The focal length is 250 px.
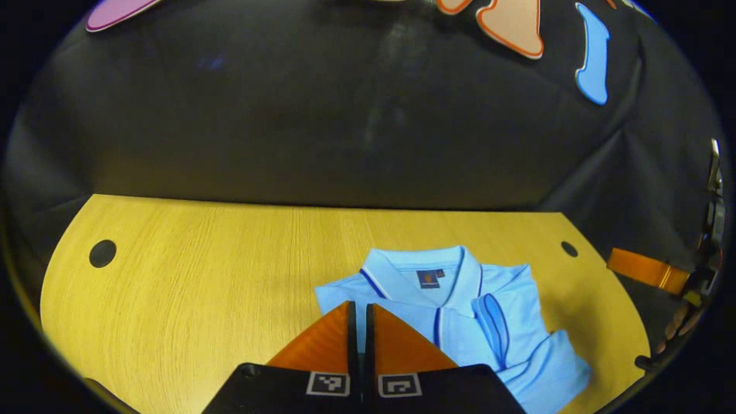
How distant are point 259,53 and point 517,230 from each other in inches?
20.02

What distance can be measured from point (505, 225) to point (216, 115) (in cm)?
49.8

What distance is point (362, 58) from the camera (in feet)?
0.694

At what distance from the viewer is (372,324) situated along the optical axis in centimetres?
10.8

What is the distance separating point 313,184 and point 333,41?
203 millimetres

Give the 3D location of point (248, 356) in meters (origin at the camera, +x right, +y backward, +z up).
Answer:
(-0.105, -0.162, -0.151)

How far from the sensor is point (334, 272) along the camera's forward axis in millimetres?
268

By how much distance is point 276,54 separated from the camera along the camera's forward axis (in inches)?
7.47

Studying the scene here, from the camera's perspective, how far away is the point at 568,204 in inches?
19.27

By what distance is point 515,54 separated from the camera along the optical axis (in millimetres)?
218

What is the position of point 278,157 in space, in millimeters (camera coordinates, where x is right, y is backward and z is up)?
(-109, -280, 67)

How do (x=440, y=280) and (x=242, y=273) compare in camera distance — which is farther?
(x=440, y=280)

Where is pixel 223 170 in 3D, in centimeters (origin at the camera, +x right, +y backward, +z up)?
(-18.4, -27.4, 5.3)

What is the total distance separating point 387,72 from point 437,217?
0.865 ft

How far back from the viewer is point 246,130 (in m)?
0.244

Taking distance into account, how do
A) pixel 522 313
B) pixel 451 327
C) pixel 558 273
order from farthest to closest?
pixel 558 273, pixel 522 313, pixel 451 327

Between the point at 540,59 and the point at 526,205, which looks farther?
the point at 526,205

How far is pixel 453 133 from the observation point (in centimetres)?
29.7

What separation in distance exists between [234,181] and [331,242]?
0.158m

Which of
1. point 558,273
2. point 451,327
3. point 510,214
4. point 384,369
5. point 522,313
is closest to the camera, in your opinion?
point 384,369

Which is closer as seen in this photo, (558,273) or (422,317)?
(422,317)

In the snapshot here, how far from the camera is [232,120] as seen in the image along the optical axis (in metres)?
0.230
